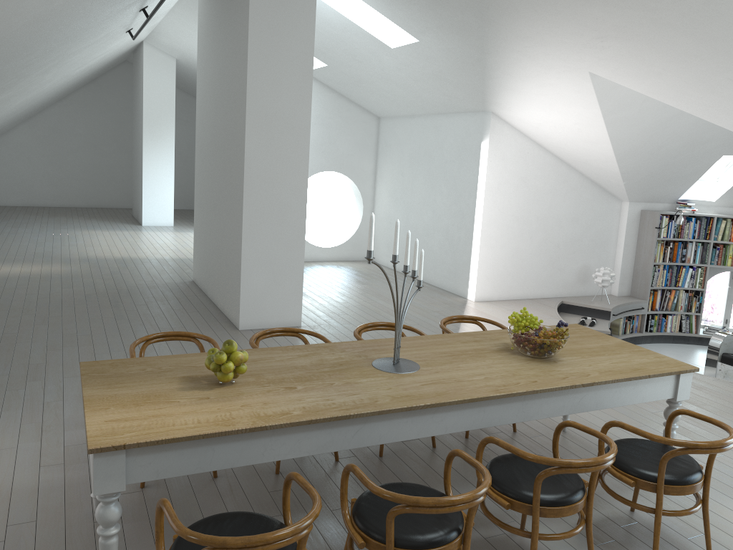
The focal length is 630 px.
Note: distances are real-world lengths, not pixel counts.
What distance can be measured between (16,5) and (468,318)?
378cm

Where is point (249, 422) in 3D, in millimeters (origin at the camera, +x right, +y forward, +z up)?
(-487, 2640, -694)

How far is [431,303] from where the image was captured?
28.3ft

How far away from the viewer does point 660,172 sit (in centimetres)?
883

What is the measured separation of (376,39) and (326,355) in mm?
5329

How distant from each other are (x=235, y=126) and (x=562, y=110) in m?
3.76

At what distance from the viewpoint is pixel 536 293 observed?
937 cm

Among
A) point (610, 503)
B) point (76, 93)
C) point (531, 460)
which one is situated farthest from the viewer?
point (76, 93)

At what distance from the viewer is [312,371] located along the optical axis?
3311 millimetres

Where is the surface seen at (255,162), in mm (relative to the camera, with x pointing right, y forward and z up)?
(-1152, 6569, 963)

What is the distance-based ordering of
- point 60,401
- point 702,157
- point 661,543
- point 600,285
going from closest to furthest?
point 661,543, point 60,401, point 702,157, point 600,285

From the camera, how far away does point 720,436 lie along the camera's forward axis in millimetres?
4790

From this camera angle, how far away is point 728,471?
13.9 feet

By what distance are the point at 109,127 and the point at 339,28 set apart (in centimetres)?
1201

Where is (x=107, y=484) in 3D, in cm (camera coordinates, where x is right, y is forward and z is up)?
(-99, 241, -87)

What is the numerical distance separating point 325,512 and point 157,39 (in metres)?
12.3

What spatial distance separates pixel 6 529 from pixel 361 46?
6819 mm

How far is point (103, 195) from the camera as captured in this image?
1804 centimetres

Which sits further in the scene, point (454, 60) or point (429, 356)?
point (454, 60)

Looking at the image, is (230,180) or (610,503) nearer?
(610,503)

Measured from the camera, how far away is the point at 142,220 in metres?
14.7

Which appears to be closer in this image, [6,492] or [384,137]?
[6,492]

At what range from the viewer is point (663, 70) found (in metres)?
5.53
